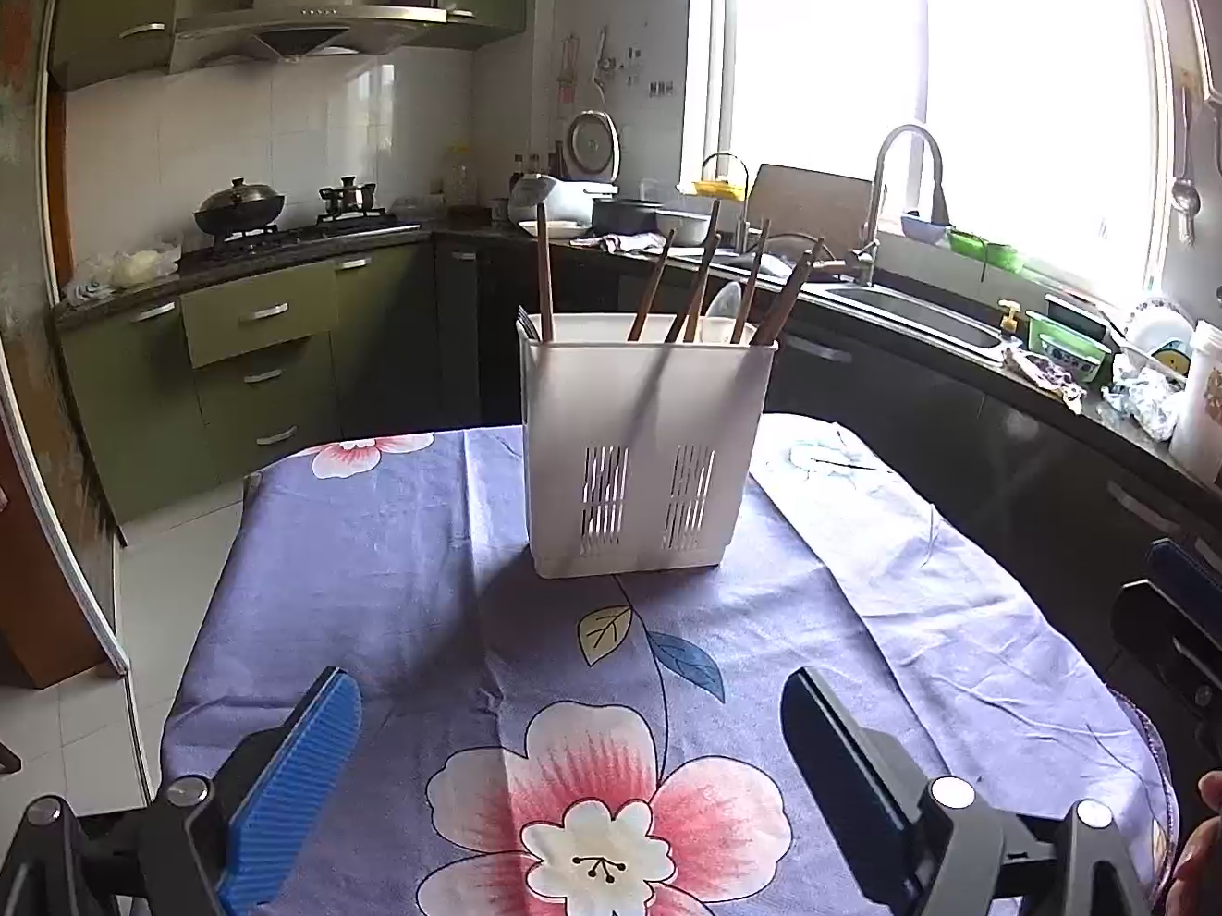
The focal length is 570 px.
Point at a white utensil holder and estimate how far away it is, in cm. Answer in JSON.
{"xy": [638, 437], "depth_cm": 31.6}
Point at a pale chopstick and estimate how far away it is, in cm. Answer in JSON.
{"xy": [746, 300], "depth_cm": 32.9}
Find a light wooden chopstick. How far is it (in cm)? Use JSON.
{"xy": [545, 317], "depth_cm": 26.7}
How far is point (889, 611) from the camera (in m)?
0.347
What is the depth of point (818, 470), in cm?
51.0
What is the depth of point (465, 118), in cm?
201.8
